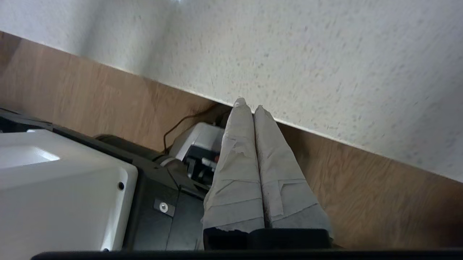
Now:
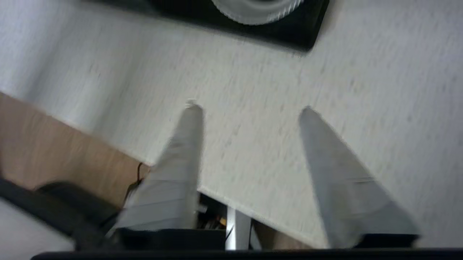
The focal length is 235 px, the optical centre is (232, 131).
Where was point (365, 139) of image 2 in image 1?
[380, 44]
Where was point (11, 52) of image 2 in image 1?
[64, 14]
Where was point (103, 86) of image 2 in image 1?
[147, 32]
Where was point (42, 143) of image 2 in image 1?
[73, 123]
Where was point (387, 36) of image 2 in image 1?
out of view
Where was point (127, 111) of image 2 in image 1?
[170, 50]
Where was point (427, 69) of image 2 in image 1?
out of view
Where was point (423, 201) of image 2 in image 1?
[430, 90]
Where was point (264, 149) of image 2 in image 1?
[292, 65]
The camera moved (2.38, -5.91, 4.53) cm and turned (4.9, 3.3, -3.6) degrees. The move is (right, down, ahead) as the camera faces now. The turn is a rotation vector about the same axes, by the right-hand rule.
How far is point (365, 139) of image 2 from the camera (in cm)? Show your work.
In image 1: (380, 44)
Lens distortion: small
With the camera's turn undone = (380, 44) rotated by (-4.9, -3.3, 3.6) degrees = (363, 77)
Parallax in y = 77 - 139 = -62 px
Pixels from centre = 77 - 131 = -54 px
Depth = (focal length * move down - pixels from centre * move ahead) / parallax = (235 * (-5.91) - (-54) * 4.53) / (-62) = (-1388.85 - (-244.62)) / (-62) = -1144.23 / (-62) = 18.5 cm
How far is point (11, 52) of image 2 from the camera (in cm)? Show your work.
In image 1: (64, 14)
Lens distortion: small
With the camera's turn undone = (64, 14) rotated by (-4.9, -3.3, 3.6) degrees = (57, 23)
Parallax in x = 57 - 11 = 46 px
Pixels from centre = 57 - 232 = -175 px
Depth = (focal length * move right - pixels from centre * move ahead) / parallax = (235 * 2.38 - (-175) * 4.53) / 46 = (559.3 - (-792.75)) / 46 = 1352.05 / 46 = 29.4 cm
